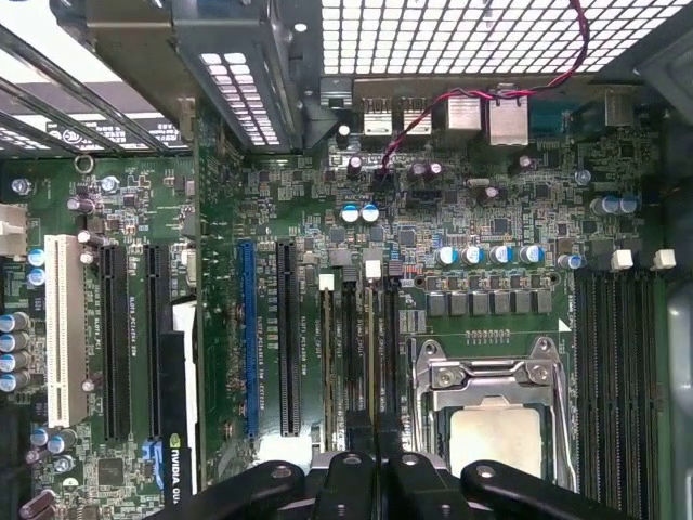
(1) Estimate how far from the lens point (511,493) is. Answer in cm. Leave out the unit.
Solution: 9.1
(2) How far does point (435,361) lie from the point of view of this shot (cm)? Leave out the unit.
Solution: 20.5
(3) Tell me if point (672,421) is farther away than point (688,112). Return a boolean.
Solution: true
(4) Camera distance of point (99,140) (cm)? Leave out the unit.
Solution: 18.4
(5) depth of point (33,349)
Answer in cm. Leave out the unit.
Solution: 20.0
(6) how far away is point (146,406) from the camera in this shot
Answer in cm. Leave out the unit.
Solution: 20.3
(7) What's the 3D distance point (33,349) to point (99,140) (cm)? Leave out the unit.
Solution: 10.4
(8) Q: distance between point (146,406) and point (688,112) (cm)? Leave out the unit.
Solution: 26.0
